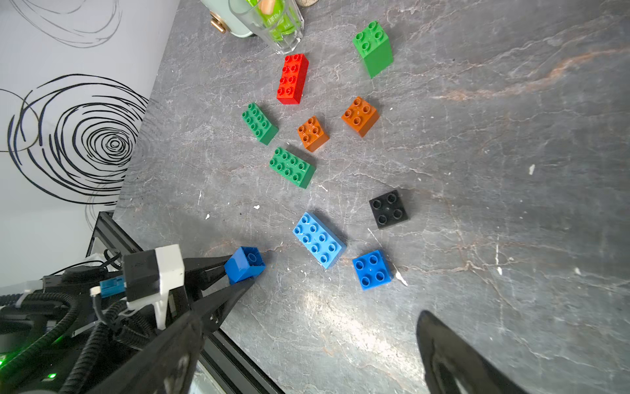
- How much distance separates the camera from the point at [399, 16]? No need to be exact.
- roughly 28 centimetres
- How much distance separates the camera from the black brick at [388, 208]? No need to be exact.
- roughly 23 centimetres
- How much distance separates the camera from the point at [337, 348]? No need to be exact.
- roughly 26 centimetres
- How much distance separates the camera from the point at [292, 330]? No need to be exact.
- roughly 29 centimetres
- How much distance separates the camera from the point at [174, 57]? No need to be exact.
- roughly 55 centimetres
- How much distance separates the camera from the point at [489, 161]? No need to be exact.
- roughly 21 centimetres
